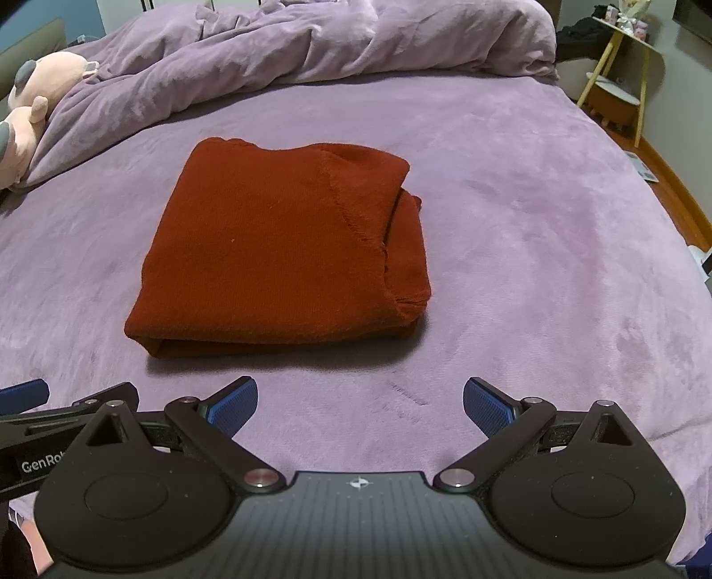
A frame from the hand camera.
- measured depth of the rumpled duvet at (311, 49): 48 centimeters
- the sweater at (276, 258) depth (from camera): 24 centimeters
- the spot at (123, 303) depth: 28 centimeters
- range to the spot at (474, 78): 53 centimeters
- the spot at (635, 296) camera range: 24 centimeters
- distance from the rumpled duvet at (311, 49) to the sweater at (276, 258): 50 centimeters
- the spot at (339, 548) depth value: 4 centimeters
